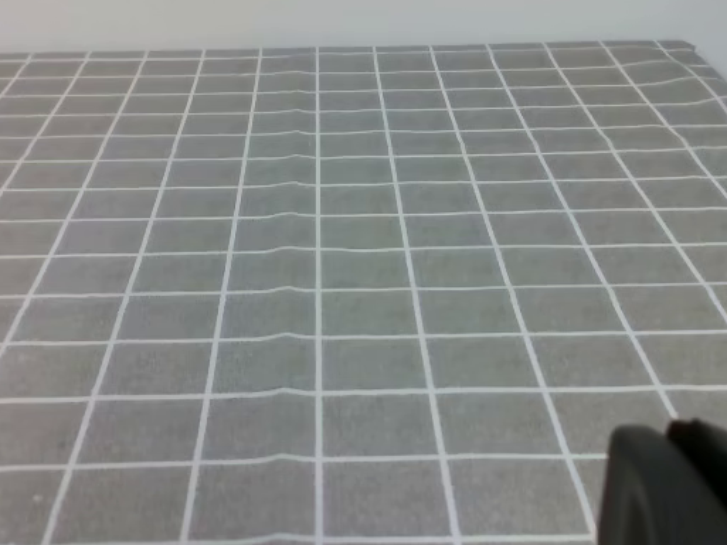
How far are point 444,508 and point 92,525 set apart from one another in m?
0.12

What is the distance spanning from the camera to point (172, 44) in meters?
0.73

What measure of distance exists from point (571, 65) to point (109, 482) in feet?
1.65

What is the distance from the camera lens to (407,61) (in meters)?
0.69

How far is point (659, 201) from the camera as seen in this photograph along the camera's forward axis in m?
0.49

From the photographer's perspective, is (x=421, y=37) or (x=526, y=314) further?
(x=421, y=37)

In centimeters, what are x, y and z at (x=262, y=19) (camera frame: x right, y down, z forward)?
(-8.4, -21.0, 72.5)

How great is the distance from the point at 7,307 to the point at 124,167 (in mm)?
149

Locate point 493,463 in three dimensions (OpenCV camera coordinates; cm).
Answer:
(4.8, 7.1, 32.1)

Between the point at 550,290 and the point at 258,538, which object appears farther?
the point at 550,290

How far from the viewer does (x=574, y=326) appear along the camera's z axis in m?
0.39

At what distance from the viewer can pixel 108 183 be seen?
51.5 centimetres

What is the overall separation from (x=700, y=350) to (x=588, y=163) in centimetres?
18.5

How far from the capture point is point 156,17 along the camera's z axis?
2.367 ft

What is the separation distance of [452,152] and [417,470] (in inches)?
10.96

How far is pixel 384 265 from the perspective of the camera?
43.7 cm

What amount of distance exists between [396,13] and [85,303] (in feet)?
1.38

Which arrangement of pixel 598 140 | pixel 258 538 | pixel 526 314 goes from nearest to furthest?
pixel 258 538
pixel 526 314
pixel 598 140

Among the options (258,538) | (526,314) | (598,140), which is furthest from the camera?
(598,140)

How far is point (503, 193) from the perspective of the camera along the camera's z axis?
0.50 metres

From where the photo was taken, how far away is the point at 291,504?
0.30 m

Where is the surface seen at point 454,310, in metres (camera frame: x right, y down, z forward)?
(0.042, 0.018, 0.403)

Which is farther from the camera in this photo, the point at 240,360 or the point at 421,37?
the point at 421,37
